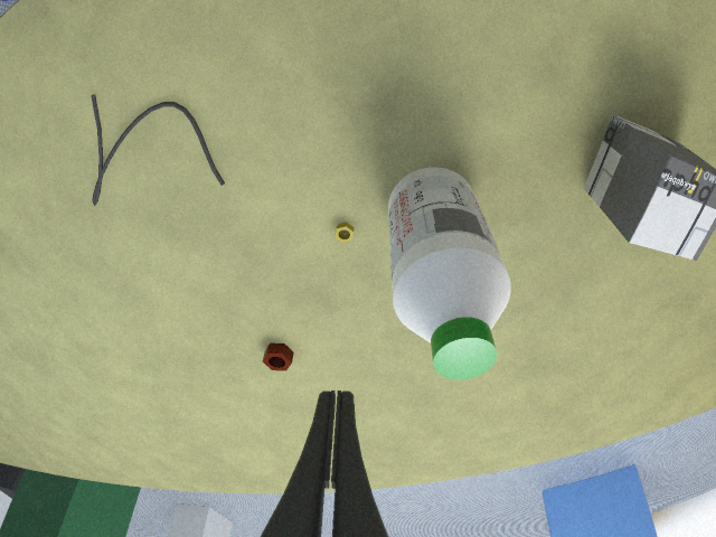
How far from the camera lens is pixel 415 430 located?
18.85 inches

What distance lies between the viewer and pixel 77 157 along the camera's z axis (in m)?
0.275

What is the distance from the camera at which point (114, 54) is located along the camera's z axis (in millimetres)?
228

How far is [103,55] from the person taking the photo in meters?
0.227

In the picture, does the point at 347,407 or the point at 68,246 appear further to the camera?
the point at 68,246

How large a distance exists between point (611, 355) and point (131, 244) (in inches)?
19.48

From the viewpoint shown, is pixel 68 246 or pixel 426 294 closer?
pixel 426 294

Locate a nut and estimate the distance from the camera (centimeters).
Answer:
(340, 235), 31.1 centimeters

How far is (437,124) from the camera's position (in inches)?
10.21

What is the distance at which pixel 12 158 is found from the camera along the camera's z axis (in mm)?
272

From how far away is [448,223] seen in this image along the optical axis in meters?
0.218

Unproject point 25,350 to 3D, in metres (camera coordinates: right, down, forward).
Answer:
(-0.459, 0.114, 0.438)

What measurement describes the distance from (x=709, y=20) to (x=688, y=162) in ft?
0.438

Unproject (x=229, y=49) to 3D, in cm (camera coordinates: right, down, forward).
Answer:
(-8.1, -13.9, 23.1)

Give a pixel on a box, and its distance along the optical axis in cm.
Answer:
[657,189], 19.7 cm

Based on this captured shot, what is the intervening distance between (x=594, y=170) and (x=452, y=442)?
38.0 centimetres

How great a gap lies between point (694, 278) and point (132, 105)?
523 mm

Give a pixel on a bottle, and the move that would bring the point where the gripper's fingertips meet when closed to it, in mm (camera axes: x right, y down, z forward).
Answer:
[446, 271], offset (50, -42, 57)

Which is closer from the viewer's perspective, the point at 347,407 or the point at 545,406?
the point at 347,407

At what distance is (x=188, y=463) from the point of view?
0.582 metres
